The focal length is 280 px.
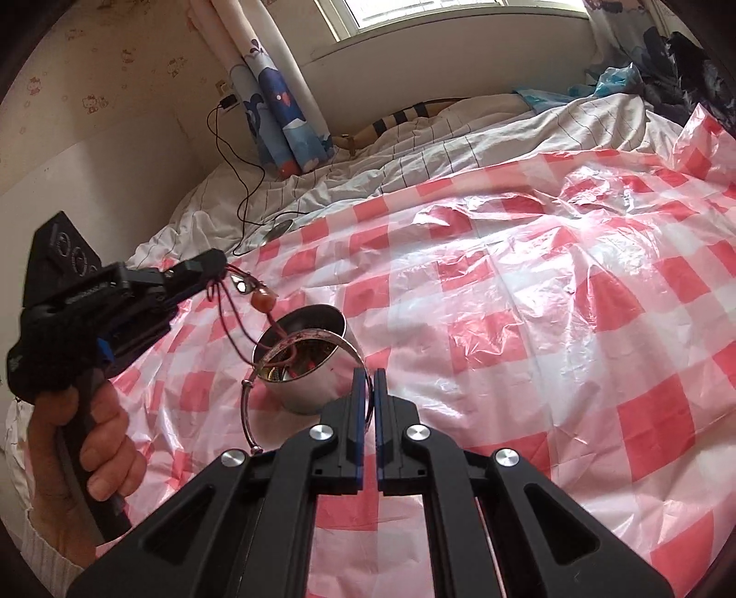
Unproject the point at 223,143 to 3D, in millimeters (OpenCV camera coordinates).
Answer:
(-531, -601, 801)

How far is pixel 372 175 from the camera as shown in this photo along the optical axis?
2.038 feet

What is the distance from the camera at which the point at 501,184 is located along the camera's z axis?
1.174 ft

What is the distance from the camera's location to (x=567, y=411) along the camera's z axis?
13.6cm

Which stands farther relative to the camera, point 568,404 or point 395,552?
point 568,404

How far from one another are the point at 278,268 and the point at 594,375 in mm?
429

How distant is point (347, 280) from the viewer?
355 mm

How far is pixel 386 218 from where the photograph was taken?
41.9 centimetres

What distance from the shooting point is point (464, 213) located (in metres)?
0.359

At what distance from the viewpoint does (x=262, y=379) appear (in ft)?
0.715

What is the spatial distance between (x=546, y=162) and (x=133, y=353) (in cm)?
56.5

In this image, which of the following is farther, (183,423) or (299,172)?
(299,172)

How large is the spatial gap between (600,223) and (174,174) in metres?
1.291

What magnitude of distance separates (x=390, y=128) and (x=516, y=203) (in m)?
0.631

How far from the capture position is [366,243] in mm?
385

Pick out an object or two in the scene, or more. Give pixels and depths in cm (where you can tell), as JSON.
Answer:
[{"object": "thin silver bangle", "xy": [249, 405]}, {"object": "round metal tin", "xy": [307, 364]}, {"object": "dark red cord necklace", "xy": [264, 300]}, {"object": "red-checked plastic sheet", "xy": [529, 322], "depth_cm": 19.4}]

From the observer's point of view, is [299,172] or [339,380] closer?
[339,380]

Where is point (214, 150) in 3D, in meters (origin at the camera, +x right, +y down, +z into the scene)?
(-0.647, -0.660, 0.915)
